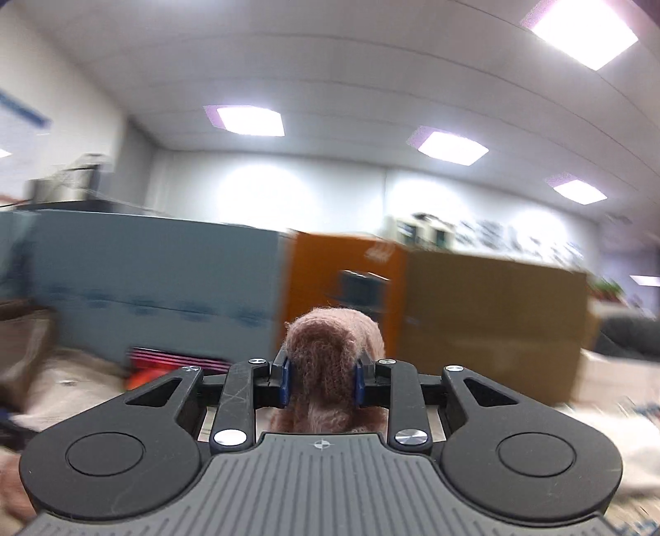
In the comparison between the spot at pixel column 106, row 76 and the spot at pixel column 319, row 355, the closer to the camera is the spot at pixel column 319, row 355.
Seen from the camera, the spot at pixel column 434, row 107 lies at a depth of 8.3 ft.
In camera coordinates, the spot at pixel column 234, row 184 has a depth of 12.7 ft.
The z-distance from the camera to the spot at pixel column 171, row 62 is 6.5 ft.
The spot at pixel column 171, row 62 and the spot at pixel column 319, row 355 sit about 9.7 ft from each other.
